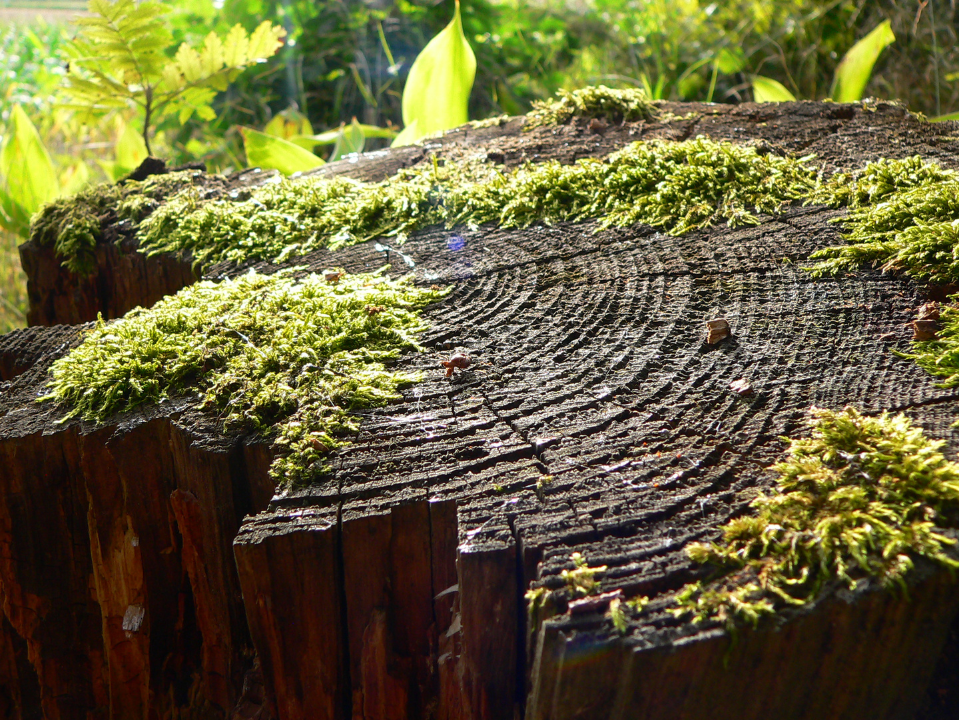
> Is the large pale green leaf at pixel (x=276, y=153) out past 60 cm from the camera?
no
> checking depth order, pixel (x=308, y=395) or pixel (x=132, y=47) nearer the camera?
pixel (x=308, y=395)
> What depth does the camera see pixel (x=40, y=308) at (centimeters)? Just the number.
45.9
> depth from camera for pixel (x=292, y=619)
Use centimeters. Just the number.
26.6
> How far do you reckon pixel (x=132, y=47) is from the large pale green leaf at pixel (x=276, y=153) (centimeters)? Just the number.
9.2
